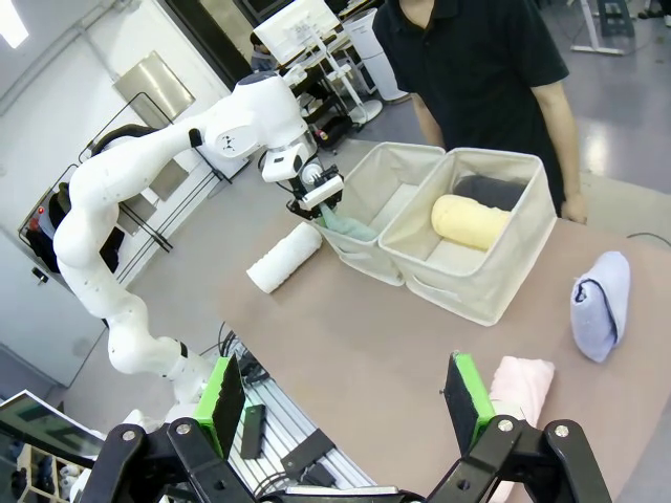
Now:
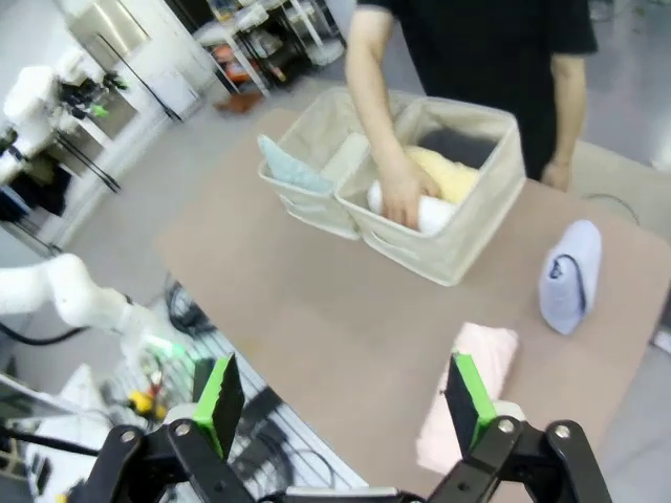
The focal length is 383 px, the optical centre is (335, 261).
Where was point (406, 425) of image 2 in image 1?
[449, 459]
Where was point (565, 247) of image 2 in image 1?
[591, 274]
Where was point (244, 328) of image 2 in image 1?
[295, 373]
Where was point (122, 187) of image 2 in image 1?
[174, 246]
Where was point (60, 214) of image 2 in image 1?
[113, 270]
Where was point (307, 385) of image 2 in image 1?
[355, 424]
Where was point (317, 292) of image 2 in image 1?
[364, 337]
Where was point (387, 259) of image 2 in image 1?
[430, 303]
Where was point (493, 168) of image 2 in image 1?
[523, 208]
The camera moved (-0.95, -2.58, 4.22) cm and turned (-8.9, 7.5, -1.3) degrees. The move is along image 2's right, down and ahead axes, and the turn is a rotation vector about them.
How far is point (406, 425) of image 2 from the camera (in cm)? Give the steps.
Same point in image 1: (449, 459)
Lens distortion: too large to triangulate
Depth ≈ 53.2 cm
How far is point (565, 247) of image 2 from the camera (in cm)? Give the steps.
Same point in image 1: (591, 274)
Lens distortion: too large to triangulate
Depth ≈ 39.6 cm
